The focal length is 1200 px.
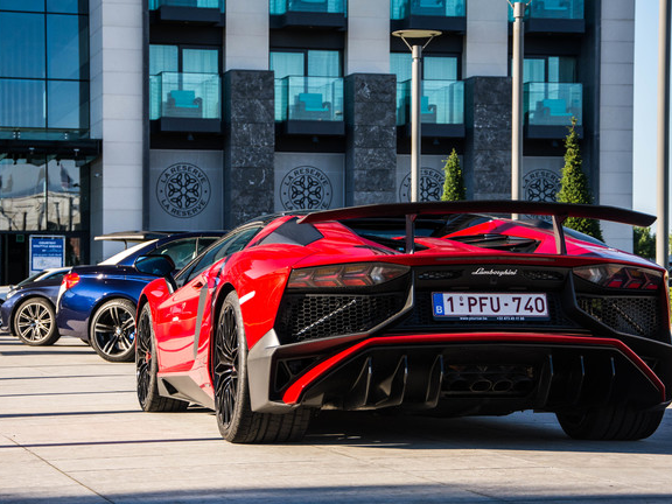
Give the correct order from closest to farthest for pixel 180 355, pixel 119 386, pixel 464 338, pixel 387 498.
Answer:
pixel 387 498
pixel 464 338
pixel 180 355
pixel 119 386

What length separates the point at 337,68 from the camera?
39781 millimetres

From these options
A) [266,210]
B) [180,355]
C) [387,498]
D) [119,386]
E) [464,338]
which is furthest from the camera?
[266,210]

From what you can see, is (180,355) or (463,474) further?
(180,355)

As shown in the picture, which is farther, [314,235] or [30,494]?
[314,235]

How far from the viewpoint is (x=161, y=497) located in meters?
4.91

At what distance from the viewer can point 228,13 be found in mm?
38281

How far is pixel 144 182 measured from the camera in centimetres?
3747

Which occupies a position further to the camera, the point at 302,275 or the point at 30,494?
the point at 302,275

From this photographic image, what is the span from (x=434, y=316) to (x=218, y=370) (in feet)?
4.74

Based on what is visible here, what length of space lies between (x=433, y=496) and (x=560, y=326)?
5.18 feet

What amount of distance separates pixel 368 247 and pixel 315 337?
0.53 m

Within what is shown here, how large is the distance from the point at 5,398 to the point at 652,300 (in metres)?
5.66

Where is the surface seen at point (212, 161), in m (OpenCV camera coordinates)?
(-4.01, -2.95, 39.16)

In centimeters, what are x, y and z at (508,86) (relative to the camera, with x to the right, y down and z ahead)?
(569, -546, 3972)

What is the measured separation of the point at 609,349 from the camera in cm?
614

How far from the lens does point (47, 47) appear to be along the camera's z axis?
38594mm

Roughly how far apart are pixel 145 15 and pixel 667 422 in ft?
103

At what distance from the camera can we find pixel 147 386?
8.55 metres

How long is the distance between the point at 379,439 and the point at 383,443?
8.8 inches

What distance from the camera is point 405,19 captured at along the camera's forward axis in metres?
39.1

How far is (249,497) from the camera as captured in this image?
4898 millimetres

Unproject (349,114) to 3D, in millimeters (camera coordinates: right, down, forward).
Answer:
(437, -4463, 39094)
